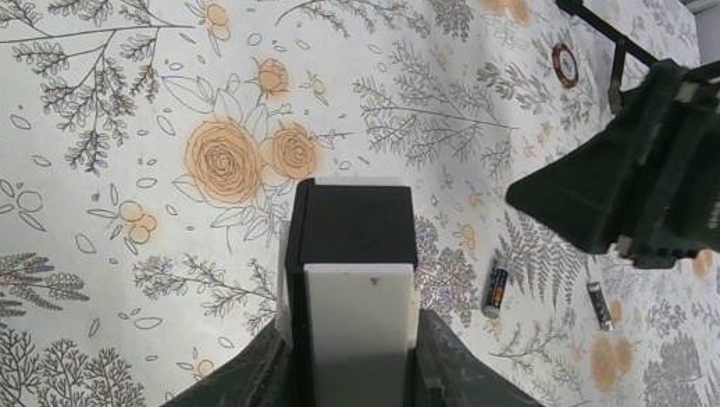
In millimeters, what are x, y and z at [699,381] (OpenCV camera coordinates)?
(367, 191, 620)

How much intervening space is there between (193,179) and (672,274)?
0.540 metres

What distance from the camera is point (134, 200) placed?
0.245m

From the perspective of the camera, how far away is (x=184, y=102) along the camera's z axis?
0.269 m

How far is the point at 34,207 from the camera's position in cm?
21.9

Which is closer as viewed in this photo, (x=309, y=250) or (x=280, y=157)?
(x=309, y=250)

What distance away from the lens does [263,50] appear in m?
0.306

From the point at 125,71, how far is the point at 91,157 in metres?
0.041

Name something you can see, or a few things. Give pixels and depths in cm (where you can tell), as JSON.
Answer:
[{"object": "small black ring", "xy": [566, 63]}, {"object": "remote control", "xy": [355, 282], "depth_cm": 10.0}]

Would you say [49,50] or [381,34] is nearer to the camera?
[49,50]

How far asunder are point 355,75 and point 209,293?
156 millimetres

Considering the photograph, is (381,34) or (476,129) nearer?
(381,34)

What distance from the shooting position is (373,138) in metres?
0.348

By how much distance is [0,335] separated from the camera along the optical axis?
20.3 cm

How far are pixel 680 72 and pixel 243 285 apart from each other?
0.229 metres

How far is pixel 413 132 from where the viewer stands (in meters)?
0.374

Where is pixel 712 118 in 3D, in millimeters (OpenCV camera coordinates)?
(169, -41, 285)

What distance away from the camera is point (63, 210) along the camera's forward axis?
0.739 ft
